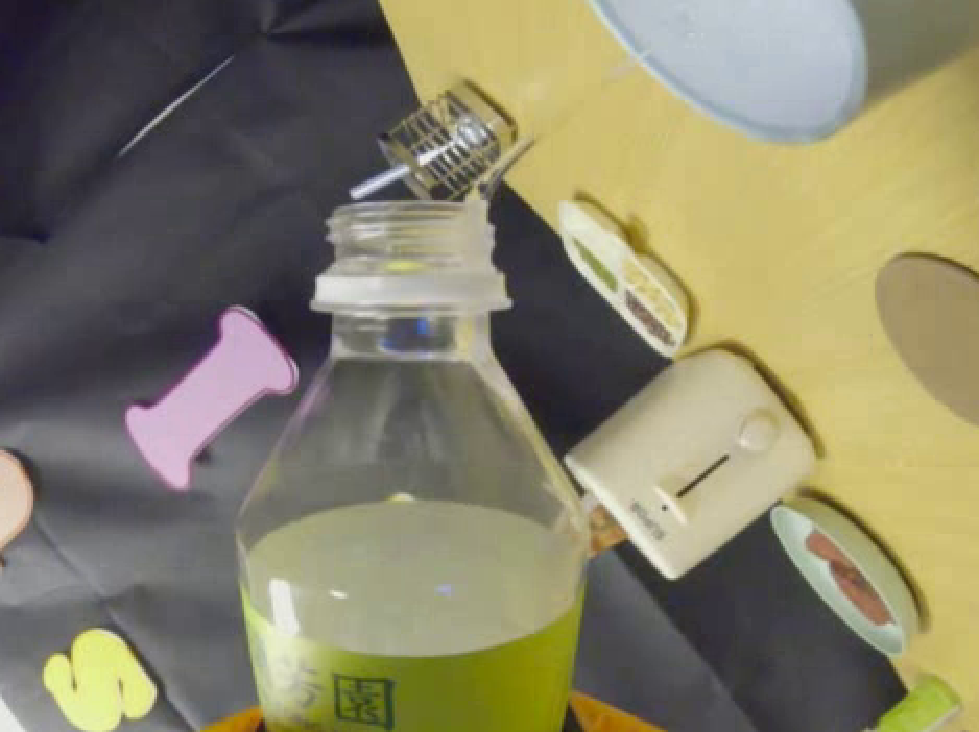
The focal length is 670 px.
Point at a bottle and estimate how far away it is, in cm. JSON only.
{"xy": [414, 528], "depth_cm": 9.6}
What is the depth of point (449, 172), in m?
0.56
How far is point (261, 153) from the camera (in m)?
0.85
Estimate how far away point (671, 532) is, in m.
0.45
